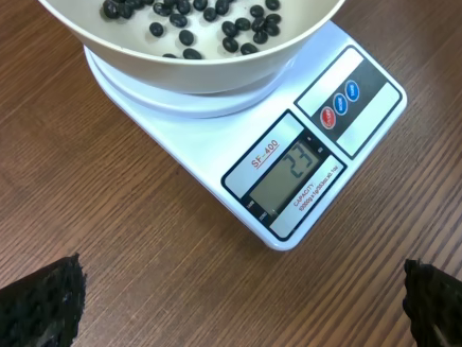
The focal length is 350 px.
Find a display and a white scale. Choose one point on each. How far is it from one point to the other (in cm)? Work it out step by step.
Display: at (287, 175), depth ~ 22.1 cm
White scale: at (273, 141), depth ~ 22.3 cm
Offset in the image plane ~ 2.3 cm
Depth offset = 22.3 - 22.1 = 0.2 cm
Straight-line distance = sqrt(offset in the image plane**2 + depth offset**2) = sqrt(2.3**2 + 0.2**2) = 2.3 cm
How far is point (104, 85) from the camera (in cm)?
22.1
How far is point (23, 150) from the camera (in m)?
0.223
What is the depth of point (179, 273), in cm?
21.5
